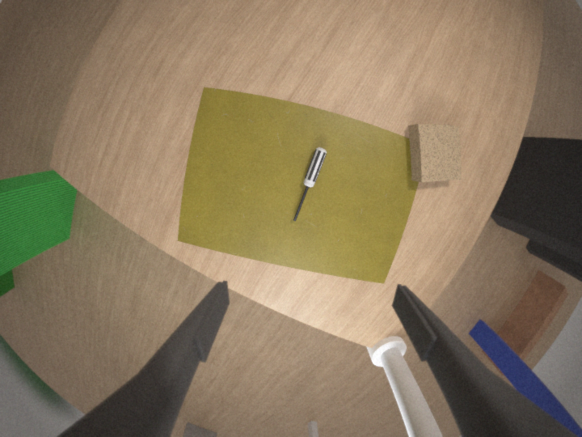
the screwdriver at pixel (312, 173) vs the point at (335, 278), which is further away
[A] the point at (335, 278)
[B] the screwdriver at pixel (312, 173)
[A]

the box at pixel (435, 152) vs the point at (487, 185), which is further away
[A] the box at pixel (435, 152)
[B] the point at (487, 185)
[B]

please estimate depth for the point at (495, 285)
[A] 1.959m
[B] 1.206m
[B]

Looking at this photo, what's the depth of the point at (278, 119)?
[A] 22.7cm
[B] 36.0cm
[B]

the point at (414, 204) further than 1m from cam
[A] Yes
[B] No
[B]

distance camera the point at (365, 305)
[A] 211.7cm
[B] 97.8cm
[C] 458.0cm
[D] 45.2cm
[D]

